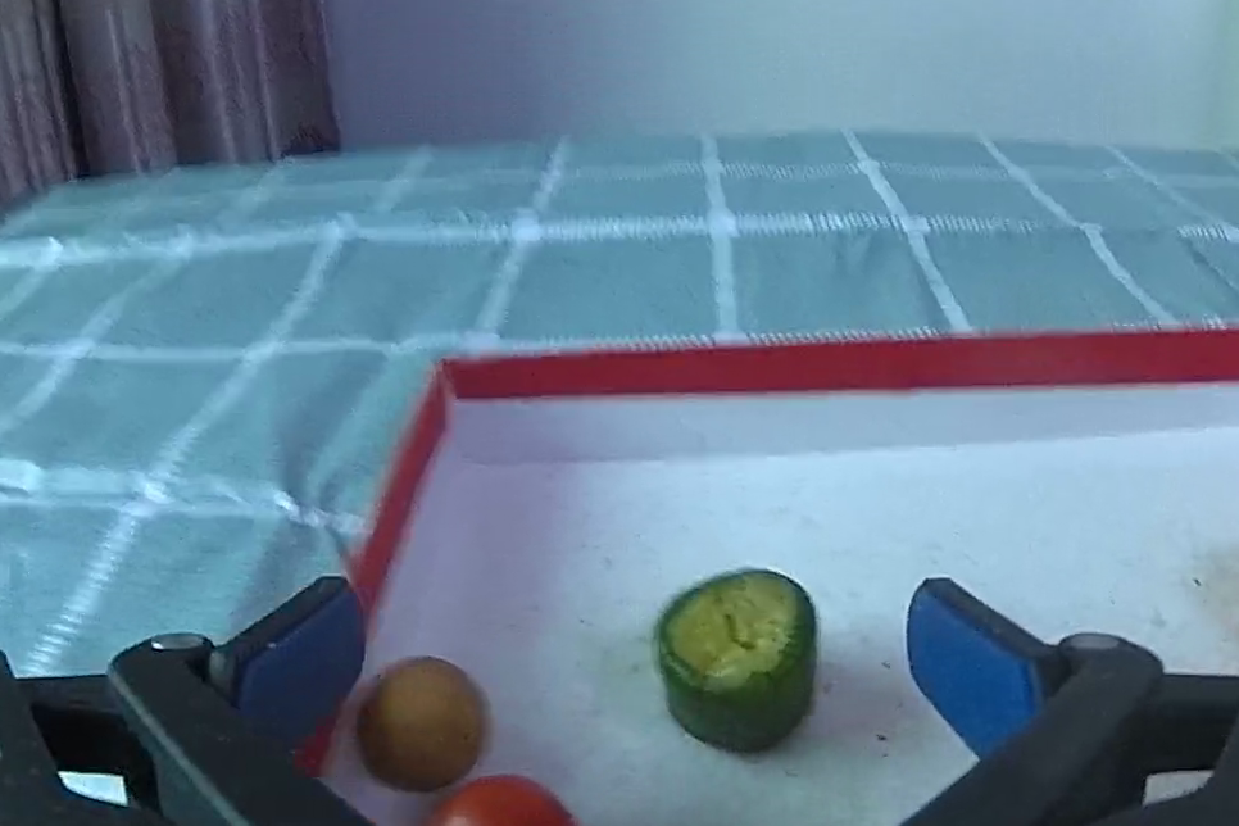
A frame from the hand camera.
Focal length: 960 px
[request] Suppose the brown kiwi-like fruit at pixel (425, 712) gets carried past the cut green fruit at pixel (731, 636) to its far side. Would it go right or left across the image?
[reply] right
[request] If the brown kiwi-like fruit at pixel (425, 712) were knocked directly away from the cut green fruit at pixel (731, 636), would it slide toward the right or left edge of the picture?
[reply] left
